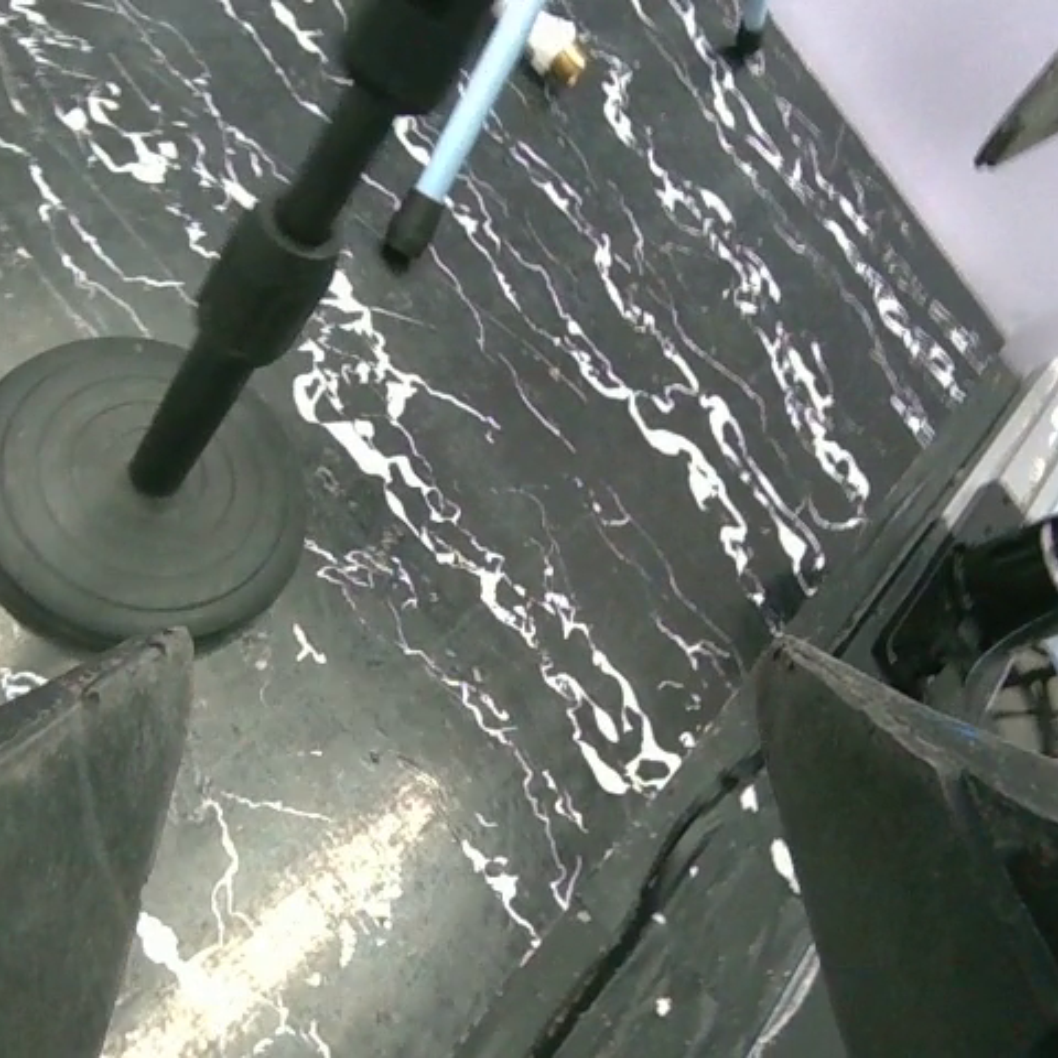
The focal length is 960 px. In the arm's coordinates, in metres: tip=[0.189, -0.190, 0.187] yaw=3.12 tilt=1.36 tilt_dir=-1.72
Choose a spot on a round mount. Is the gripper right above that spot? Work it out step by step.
Round mount: pixel (109, 563)
Spot straight below the gripper: (172, 813)
Offset right in the picture ≈ -0.033 m
Offset up in the picture ≈ 0.067 m
Picture right, in the arm's axes = (cos(yaw), sin(yaw)) = (cos(3.12), sin(3.12)) = (-1.000, 0.022)
Picture up, in the arm's axes = (-sin(yaw), cos(yaw)) = (-0.022, -1.000)
Move = offset right × picture right + offset up × picture up = -0.033 × (-1.000, 0.022) + 0.067 × (-0.022, -1.000) = (0.032, -0.068) m
Goal = tip + move = (0.189, -0.190) + (0.032, -0.068) = (0.221, -0.258) m
Distance to move = √(0.032² + (-0.068)²) = 0.075 m
Lined up (within 0.02 m)? 0.075 ≥ 0.02, so no
